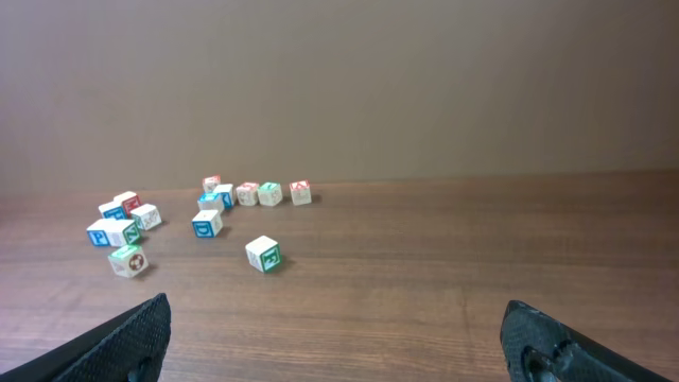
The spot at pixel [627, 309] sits 0.32 m from the camera.
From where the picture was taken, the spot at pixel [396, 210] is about 0.54 m away.
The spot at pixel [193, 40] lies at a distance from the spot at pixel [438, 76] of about 0.41 m.
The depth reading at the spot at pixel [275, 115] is 0.61 m.
